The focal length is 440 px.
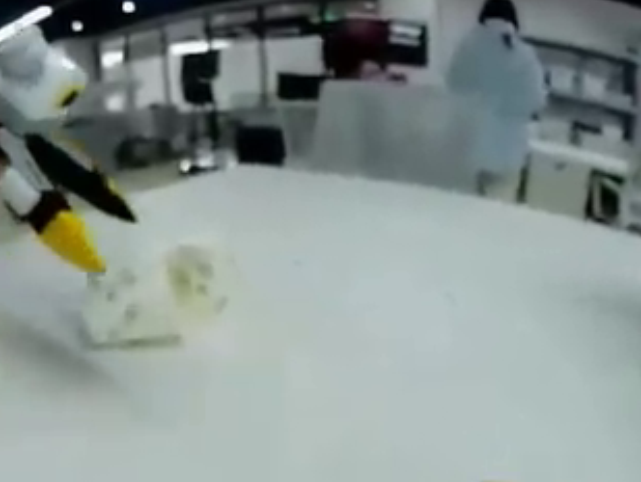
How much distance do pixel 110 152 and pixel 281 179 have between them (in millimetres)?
4715

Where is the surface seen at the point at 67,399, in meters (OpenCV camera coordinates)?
(-0.196, 0.125, 0.288)

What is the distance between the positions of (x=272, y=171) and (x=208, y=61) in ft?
12.74

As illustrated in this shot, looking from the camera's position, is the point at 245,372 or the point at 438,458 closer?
the point at 438,458

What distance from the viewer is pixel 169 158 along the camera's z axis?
17.436 feet

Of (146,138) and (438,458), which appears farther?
(146,138)

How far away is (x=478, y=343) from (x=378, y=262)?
0.700 feet

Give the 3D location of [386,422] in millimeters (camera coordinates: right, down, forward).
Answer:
(54, 130, 302)

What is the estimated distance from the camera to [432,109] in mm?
1083

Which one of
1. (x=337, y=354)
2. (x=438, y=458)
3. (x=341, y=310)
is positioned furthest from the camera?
(x=341, y=310)

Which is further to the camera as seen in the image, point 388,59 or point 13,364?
point 388,59

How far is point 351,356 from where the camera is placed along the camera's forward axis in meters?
0.38

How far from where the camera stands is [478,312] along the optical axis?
0.47m

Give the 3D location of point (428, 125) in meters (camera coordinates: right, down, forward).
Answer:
(0.287, -0.296, 1.089)

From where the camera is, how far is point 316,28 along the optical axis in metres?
5.17

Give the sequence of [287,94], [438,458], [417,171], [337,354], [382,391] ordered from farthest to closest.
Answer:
1. [287,94]
2. [417,171]
3. [337,354]
4. [382,391]
5. [438,458]

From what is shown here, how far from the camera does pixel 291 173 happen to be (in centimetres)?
117.7

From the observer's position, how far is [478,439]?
0.29 m

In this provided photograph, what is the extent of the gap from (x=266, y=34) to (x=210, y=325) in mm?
5608

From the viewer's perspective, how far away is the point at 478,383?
1.151ft

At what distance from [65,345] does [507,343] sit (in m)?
0.44

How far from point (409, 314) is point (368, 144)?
77.0 cm

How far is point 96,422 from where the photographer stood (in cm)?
26.9
